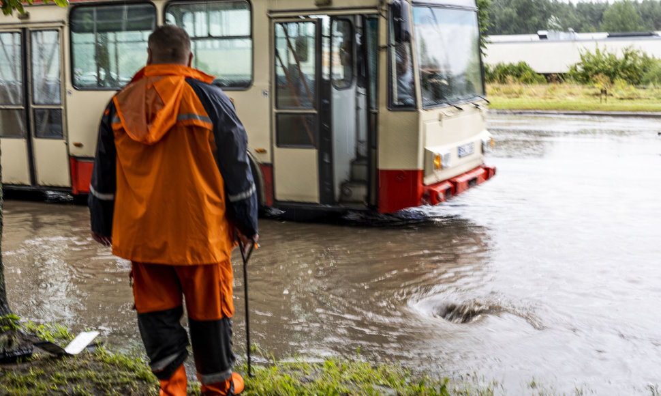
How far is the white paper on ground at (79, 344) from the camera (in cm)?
477.0
